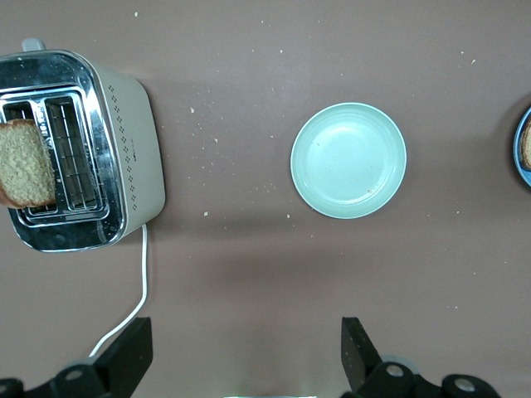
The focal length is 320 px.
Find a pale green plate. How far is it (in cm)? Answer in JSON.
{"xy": [348, 160], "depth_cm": 56.7}
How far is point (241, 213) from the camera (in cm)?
59.3
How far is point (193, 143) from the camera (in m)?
0.568
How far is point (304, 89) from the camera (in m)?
0.550
